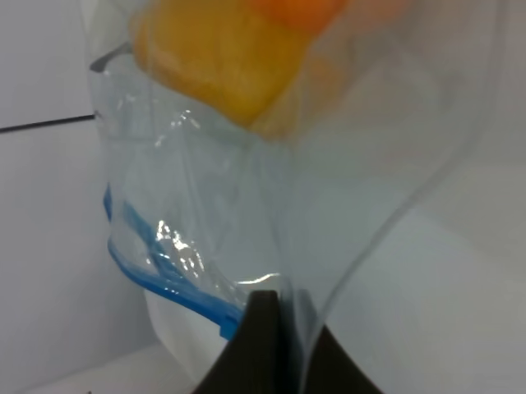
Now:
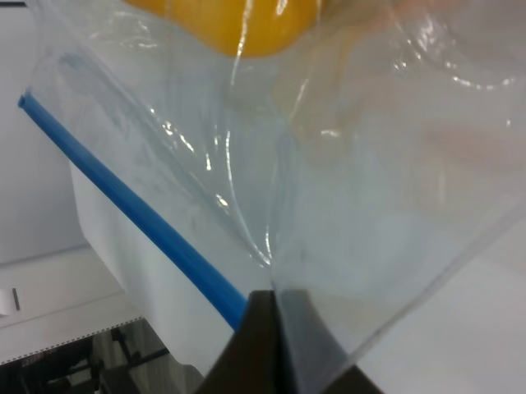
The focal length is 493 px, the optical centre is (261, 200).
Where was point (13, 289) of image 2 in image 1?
out of view
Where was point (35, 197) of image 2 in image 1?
[105, 300]
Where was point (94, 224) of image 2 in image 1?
[165, 324]
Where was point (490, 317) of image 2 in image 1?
out of view
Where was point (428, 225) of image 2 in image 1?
out of view
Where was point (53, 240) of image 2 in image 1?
[123, 341]
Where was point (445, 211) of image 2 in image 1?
out of view
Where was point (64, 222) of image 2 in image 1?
[133, 322]
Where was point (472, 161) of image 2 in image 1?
out of view
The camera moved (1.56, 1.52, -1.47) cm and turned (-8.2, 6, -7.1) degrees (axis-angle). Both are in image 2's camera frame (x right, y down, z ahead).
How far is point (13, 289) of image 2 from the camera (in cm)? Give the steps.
Same point in image 1: out of view, so can't triangulate
Estimated depth ~ 109.1 cm
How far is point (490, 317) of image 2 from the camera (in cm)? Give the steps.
Same point in image 1: out of view, so can't triangulate
Estimated depth ~ 14.9 cm
